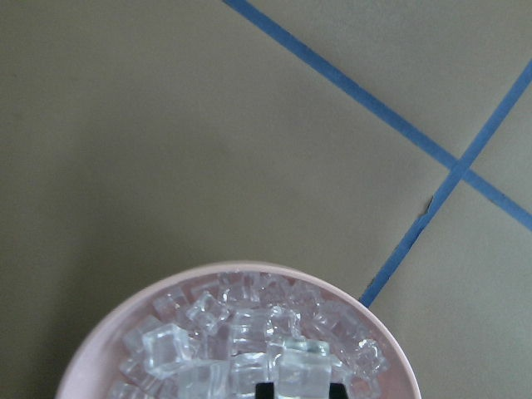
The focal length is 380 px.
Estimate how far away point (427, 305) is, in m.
0.31
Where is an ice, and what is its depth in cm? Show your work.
Location: (248, 366)
Edge pixels: (230, 375), (268, 375)
Size in the image = 268 - 230 = 38 px
Real size ≈ 2.3 cm
Distance = focal length · real size / size in the image = 380 · 2.3 / 38 = 23.0 cm
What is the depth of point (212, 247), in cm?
29.3
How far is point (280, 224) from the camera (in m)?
0.29
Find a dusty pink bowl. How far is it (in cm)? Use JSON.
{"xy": [91, 373], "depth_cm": 22.7}
